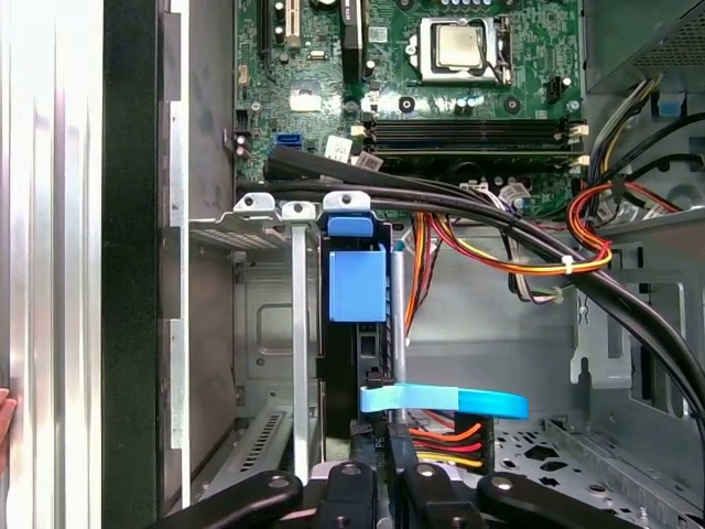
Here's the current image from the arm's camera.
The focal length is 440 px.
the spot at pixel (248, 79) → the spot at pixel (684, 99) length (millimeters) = 317
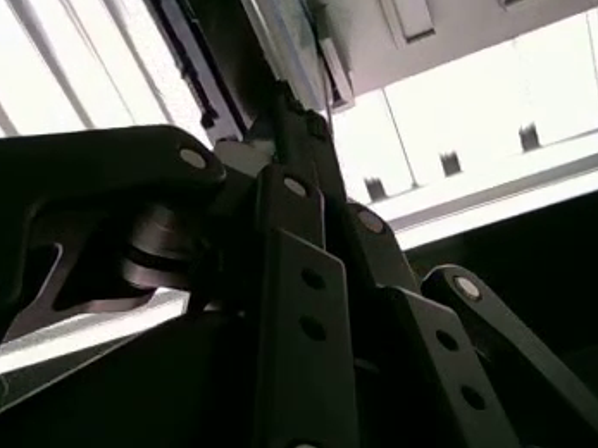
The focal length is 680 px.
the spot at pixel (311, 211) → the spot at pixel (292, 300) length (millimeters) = 32
